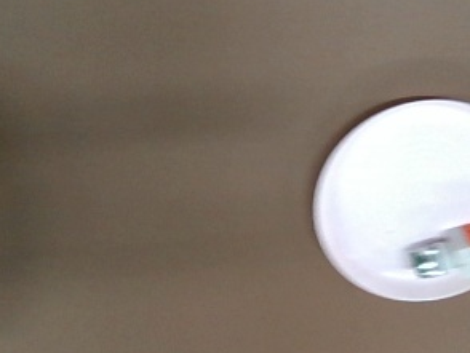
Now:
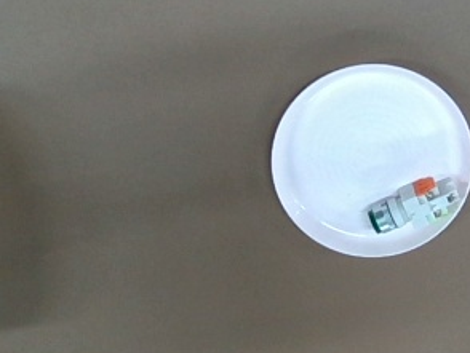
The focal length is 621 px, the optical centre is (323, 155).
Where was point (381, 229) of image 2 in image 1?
[424, 274]
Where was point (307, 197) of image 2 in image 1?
[345, 229]
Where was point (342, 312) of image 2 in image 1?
[358, 348]
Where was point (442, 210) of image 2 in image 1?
out of view
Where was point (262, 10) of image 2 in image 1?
[332, 20]
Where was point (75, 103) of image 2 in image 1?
[91, 94]
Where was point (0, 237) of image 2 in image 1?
out of view
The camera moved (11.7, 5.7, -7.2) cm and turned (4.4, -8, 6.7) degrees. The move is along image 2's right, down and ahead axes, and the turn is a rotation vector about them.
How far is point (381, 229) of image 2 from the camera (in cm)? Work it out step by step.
Match in image 1: (424, 274)
Lens distortion: small
Without the rotation = (424, 274) rotated by (-4.4, 8, -6.7) degrees = (535, 311)
Parallax in x = 535 - 381 = 154 px
Pixels from centre = 535 - 323 = 212 px
Depth = (focal length · move right - pixels from centre · move ahead) / parallax = (621 · 11.7 - 212 · (-7.2)) / 154 = (7265.7 - (-1526.4)) / 154 = 8792.1 / 154 = 57.1 cm
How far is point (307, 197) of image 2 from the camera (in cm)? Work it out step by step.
Match in image 1: (345, 229)
Lens distortion: small
Without the rotation = (345, 229) rotated by (-4.4, 8, -6.7) degrees = (445, 271)
Parallax in x = 445 - 307 = 138 px
Pixels from centre = 445 - 323 = 122 px
Depth = (focal length · move right - pixels from centre · move ahead) / parallax = (621 · 11.7 - 122 · (-7.2)) / 138 = (7265.7 - (-878.4)) / 138 = 8144.1 / 138 = 59.0 cm
